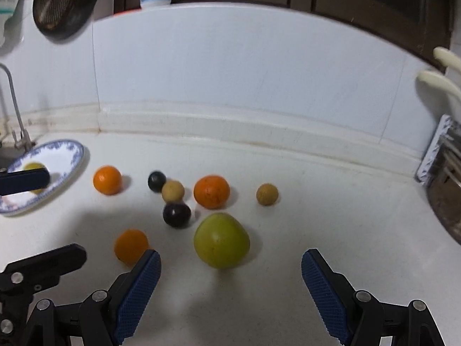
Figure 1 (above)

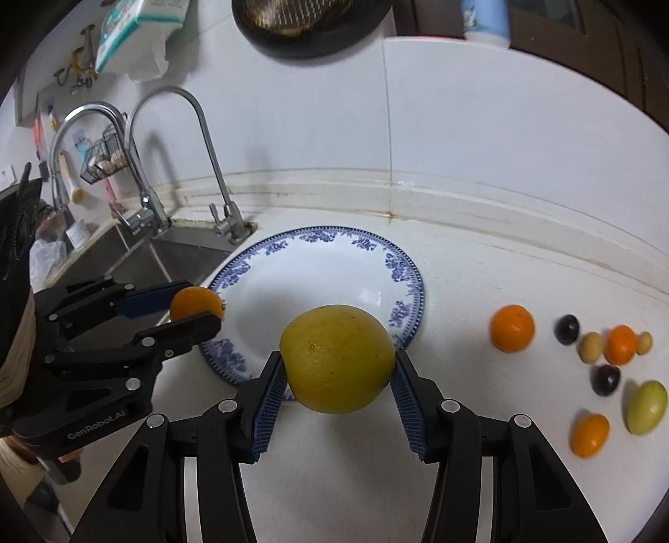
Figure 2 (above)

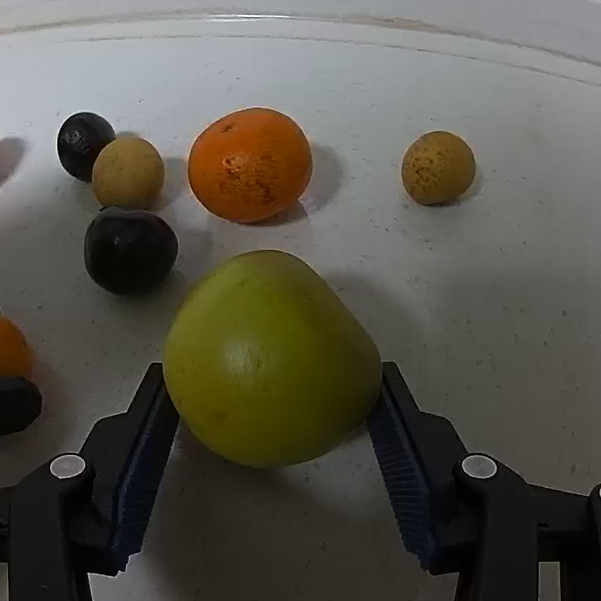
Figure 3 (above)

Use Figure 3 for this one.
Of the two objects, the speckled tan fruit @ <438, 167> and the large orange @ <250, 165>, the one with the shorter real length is the speckled tan fruit.
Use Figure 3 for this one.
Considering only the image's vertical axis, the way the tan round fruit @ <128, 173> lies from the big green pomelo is up.
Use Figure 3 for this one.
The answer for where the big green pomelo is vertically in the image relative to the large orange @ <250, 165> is down.
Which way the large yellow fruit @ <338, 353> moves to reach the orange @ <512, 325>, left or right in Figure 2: right.
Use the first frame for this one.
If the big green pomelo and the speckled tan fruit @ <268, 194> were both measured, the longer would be the big green pomelo.
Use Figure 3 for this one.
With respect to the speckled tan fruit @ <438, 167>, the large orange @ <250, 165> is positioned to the left in the frame.
